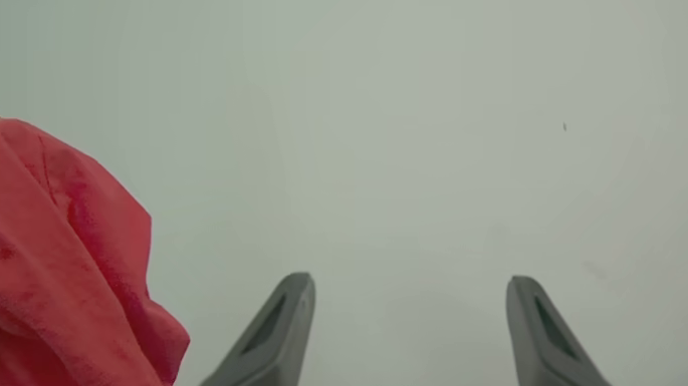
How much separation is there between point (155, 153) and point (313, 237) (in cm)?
22.3

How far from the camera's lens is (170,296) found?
0.675 metres

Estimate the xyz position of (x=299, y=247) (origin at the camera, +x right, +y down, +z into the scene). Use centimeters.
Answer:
(-5.7, 6.8, 61.4)

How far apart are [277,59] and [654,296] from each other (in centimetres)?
50.2

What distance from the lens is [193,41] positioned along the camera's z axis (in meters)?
0.614

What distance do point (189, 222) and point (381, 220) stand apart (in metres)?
0.250

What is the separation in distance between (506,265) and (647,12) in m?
0.294

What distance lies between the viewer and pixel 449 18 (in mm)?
524

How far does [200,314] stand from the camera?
671 mm

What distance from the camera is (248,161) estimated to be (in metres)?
0.617

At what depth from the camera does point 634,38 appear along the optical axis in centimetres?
47.1

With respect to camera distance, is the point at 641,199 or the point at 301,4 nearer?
the point at 641,199

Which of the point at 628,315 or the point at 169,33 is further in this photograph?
the point at 169,33

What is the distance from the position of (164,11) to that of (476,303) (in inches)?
19.47

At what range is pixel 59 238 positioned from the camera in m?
0.231

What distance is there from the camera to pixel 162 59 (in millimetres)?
629

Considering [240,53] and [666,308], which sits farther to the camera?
[240,53]

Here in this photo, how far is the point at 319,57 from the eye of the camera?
57.2 cm

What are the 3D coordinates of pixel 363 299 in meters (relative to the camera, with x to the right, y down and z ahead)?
(0.020, 0.133, 0.600)

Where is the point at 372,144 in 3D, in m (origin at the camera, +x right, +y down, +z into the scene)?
(0.030, -0.054, 0.569)

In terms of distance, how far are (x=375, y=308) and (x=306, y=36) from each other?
32.4 centimetres
